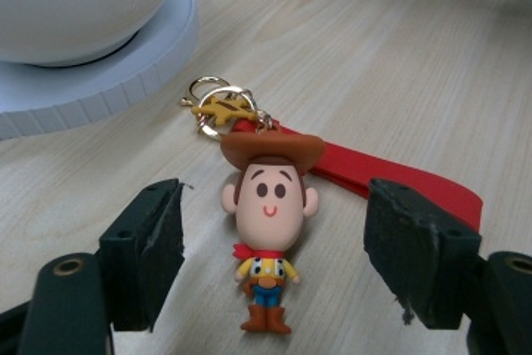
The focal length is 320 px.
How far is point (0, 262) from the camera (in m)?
0.118
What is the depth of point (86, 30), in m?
0.125
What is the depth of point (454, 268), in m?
0.065
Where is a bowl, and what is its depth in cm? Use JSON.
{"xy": [39, 33], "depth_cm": 11.6}
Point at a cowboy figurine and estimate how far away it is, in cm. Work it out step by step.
Position in the image: (269, 203)
Endpoints: (257, 330), (273, 131)
Span in the image = √((273 - 257)² + (330 - 131)²) = 200 px
Real span ≈ 6.5 cm
Depth = focal length · real span / span in the image = 320 · 6.5 / 200 = 10.4 cm
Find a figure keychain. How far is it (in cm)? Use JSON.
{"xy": [274, 153], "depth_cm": 11.3}
